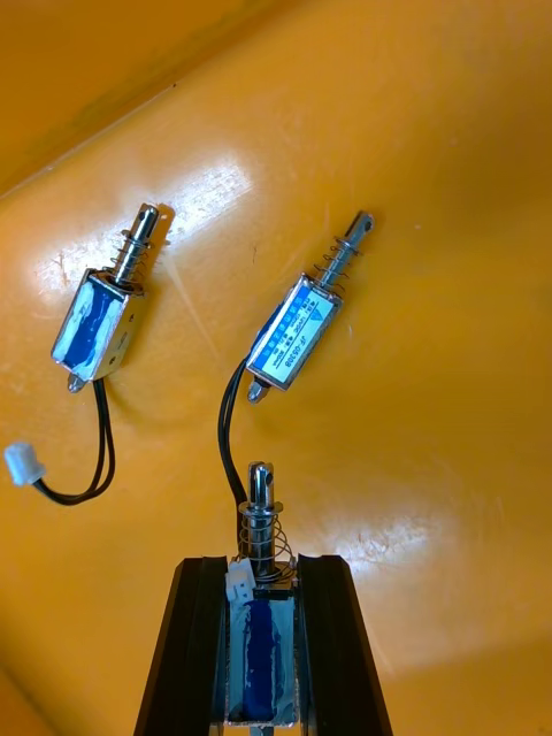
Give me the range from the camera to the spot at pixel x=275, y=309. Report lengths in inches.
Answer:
About 5.3 inches from the camera.
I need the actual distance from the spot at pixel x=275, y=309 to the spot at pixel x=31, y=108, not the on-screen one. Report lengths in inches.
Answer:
roughly 3.2 inches
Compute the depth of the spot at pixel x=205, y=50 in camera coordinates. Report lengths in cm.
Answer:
That's 11.5 centimeters.
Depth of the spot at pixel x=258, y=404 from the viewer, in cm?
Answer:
Maybe 14.5 centimeters.
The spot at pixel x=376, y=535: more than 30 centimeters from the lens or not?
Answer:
no
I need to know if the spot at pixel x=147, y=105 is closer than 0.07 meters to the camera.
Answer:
no
